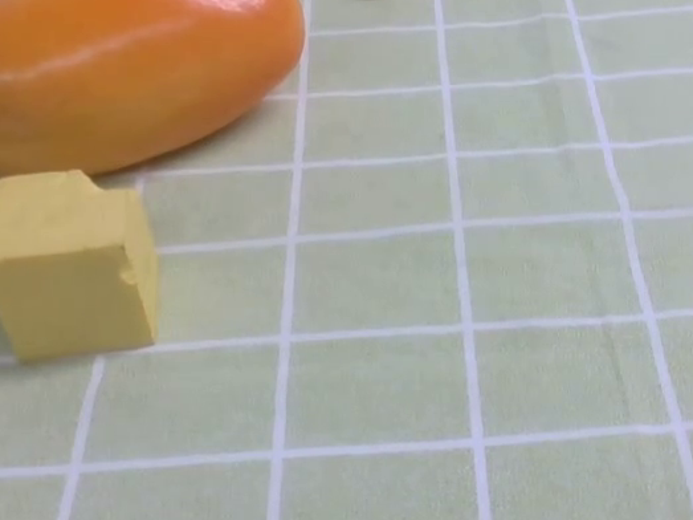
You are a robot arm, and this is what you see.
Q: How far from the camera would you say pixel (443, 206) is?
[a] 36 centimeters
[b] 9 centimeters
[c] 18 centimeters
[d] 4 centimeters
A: [a]
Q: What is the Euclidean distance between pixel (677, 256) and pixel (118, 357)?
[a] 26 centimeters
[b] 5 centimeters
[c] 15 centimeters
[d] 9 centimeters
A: [c]
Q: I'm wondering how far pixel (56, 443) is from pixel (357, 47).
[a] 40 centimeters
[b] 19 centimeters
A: [b]
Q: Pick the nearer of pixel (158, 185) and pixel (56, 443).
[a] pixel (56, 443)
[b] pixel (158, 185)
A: [a]
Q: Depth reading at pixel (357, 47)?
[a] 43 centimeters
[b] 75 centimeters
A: [a]
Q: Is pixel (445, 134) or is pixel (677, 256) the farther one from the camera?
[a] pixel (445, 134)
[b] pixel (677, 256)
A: [a]
